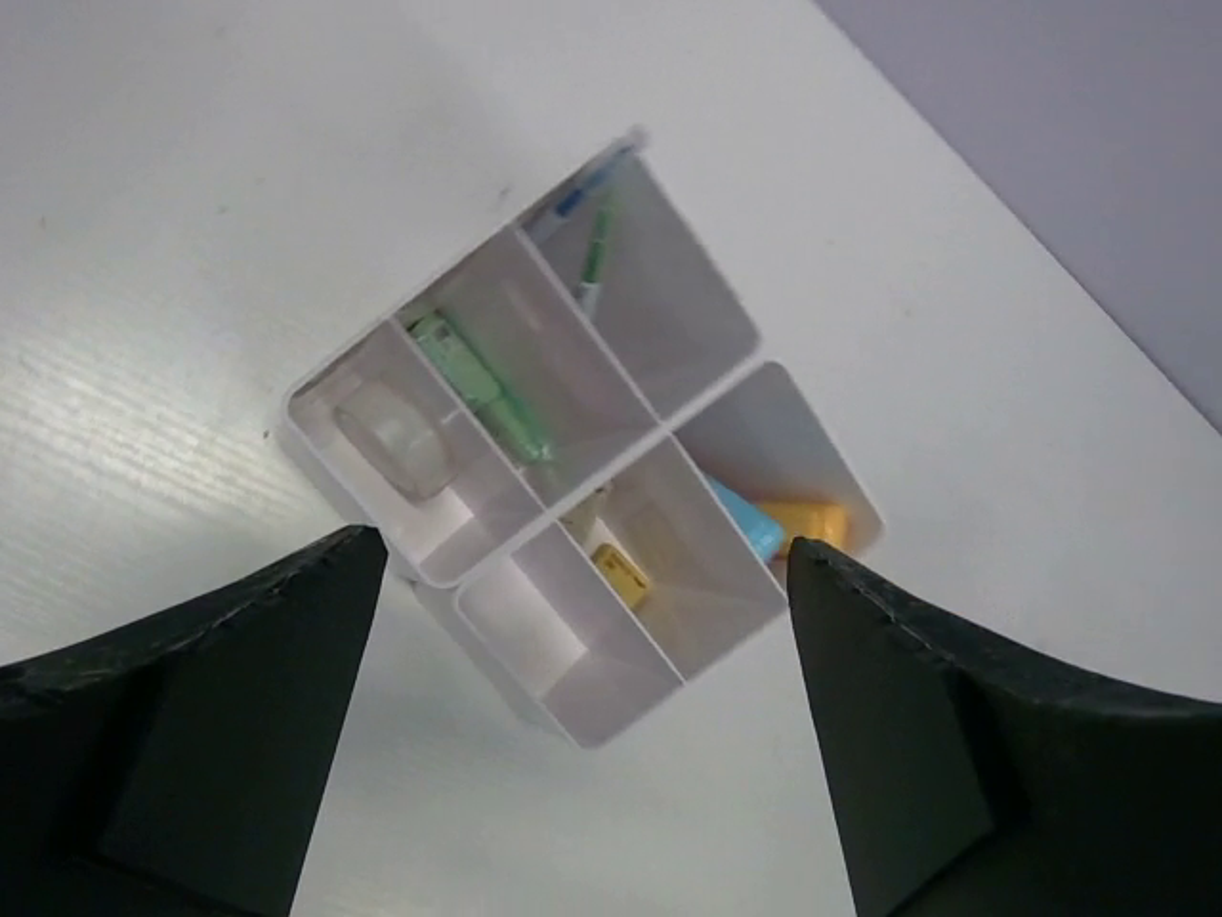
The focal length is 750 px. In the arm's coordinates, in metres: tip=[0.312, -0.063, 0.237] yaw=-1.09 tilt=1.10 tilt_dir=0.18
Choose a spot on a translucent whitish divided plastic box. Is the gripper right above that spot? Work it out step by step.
Translucent whitish divided plastic box: at (524, 602)
Where the gripper would land: (357, 555)
Gap right in the picture ~ 0.081 m
Gap up in the picture ~ -0.022 m
Picture right, in the arm's axes = (cos(yaw), sin(yaw)) = (cos(-1.09), sin(-1.09)) = (0.462, -0.887)
Picture up, in the arm's axes = (-sin(yaw), cos(yaw)) = (0.887, 0.462)
Move = gap right * picture right + gap up * picture up = 0.081 * (0.462, -0.887) + (-0.022) * (0.887, 0.462) = (0.018, -0.082) m
New position = tip + move = (0.312, -0.063) + (0.018, -0.082) = (0.330, -0.145) m
Distance to move = sqrt(0.018**2 + (-0.082)**2) = 0.084 m
Lined up (within 0.02 m)? 0.084 >= 0.02, so no
